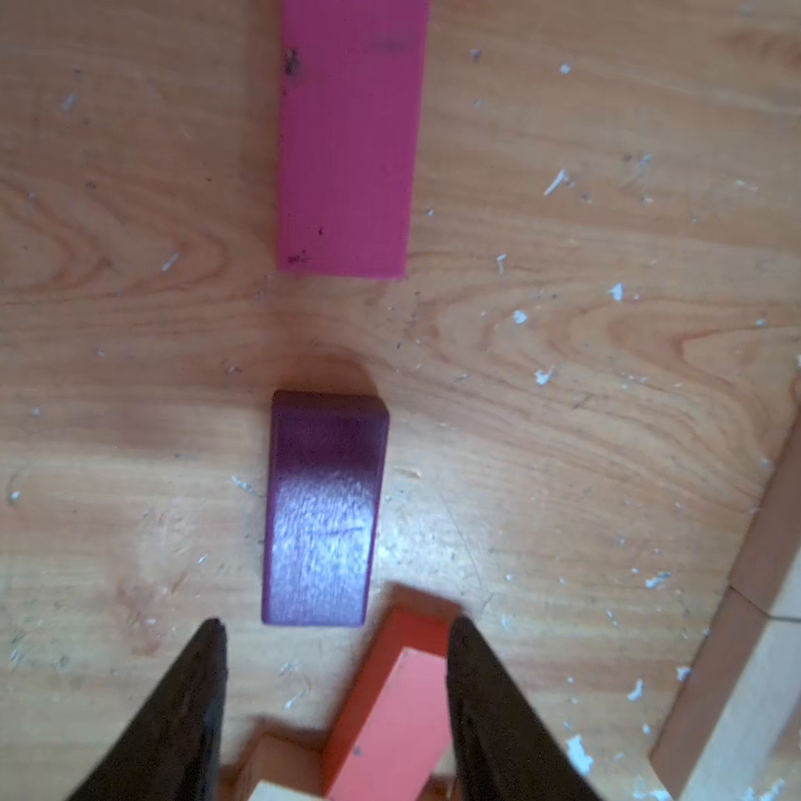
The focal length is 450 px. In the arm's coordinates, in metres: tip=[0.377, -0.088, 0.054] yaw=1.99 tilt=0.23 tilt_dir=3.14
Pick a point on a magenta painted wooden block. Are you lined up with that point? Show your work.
Magenta painted wooden block: at (352, 43)
Spot straight below the gripper: (327, 568)
Gap right in the picture ≈ 0.006 m
Gap up in the picture ≈ 0.112 m
Picture right, in the arm's axes = (cos(yaw), sin(yaw)) = (cos(1.99), sin(1.99)) = (-0.407, 0.913)
Picture up, in the arm's axes = (-sin(yaw), cos(yaw)) = (-0.913, -0.407)
Move = gap right × picture right + gap up × picture up = 0.006 × (-0.407, 0.913) + 0.112 × (-0.913, -0.407) = (-0.105, -0.040) m
Goal = tip + move = (0.377, -0.088) + (-0.105, -0.040) = (0.272, -0.128) m
Length of the move = √((-0.105)² + (-0.040)²) = 0.112 m
Lined up (within 0.02 m)? 0.112 ≥ 0.02, so no
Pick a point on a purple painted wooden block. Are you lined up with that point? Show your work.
Purple painted wooden block: at (326, 429)
Spot straight below the gripper: (327, 568)
Gap right in the picture ≈ 0.000 m
Gap up in the picture ≈ 0.037 m
Picture right, in the arm's axes = (cos(yaw), sin(yaw)) = (cos(1.99), sin(1.99)) = (-0.407, 0.913)
Picture up, in the arm's axes = (-sin(yaw), cos(yaw)) = (-0.913, -0.407)
Move = gap right × picture right + gap up × picture up = 0.000 × (-0.407, 0.913) + 0.037 × (-0.913, -0.407) = (-0.034, -0.015) m
Goal = tip + move = (0.377, -0.088) + (-0.034, -0.015) = (0.343, -0.103) m
Length of the move = √((-0.034)² + (-0.015)²) = 0.037 m
Lined up (within 0.02 m)? 0.037 ≥ 0.02, so no
